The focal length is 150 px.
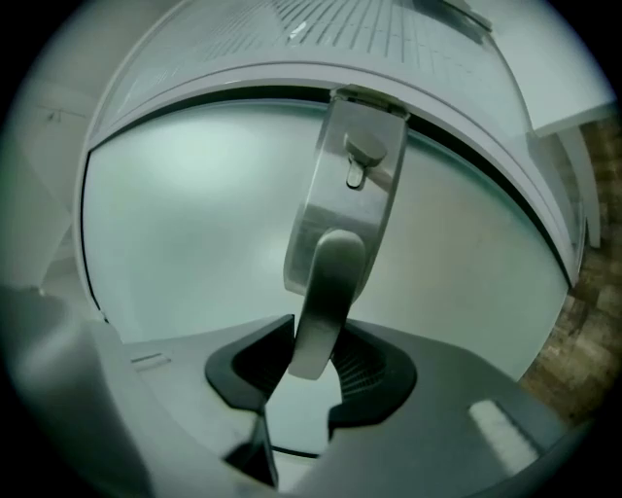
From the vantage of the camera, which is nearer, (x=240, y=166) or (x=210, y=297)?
(x=240, y=166)

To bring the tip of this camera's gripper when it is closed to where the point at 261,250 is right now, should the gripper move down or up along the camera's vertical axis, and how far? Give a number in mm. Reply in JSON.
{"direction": "up", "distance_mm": 50}

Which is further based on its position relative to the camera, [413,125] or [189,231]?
[189,231]

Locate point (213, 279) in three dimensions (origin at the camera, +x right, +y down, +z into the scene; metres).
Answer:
(-0.107, 0.036, 0.138)

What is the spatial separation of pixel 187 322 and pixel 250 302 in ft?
0.422

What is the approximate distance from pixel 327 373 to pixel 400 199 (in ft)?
0.658

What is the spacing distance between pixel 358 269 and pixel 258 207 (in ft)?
0.337

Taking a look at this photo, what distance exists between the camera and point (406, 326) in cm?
12.3

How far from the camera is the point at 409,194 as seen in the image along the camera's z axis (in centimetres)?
10.7

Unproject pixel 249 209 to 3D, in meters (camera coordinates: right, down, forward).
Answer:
(-0.057, -0.033, 0.124)

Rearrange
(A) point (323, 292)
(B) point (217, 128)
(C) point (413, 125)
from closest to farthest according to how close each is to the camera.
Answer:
(A) point (323, 292) < (C) point (413, 125) < (B) point (217, 128)

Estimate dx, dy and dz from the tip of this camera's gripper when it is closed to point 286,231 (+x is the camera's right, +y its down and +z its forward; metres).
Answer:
(-0.015, -0.066, 0.017)

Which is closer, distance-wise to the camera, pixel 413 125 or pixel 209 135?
pixel 413 125

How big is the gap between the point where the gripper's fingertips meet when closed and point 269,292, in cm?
4.4

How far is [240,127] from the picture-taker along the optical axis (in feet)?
0.372

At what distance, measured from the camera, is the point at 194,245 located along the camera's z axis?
5.35 inches

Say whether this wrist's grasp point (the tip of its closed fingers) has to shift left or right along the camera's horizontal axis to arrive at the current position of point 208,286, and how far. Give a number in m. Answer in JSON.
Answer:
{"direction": "left", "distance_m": 0.110}

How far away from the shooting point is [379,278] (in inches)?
4.69

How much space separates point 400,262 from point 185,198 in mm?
230

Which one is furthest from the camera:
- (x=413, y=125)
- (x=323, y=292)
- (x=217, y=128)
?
(x=217, y=128)

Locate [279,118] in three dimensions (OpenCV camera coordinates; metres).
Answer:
(-0.031, -0.120, 0.109)

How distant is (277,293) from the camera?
13.2 centimetres

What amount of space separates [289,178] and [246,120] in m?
0.083

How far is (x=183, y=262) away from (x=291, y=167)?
0.163m

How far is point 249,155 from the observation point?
117 mm

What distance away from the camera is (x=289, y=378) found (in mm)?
148

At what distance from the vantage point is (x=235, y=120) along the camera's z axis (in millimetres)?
113
